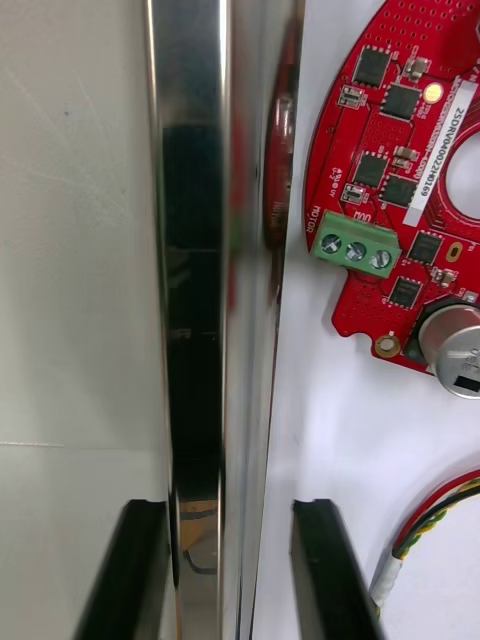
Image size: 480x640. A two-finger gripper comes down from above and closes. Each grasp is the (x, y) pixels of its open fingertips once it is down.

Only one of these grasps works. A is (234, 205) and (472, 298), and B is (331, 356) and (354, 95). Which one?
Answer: B

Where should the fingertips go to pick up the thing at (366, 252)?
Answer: [[330, 307], [373, 165]]

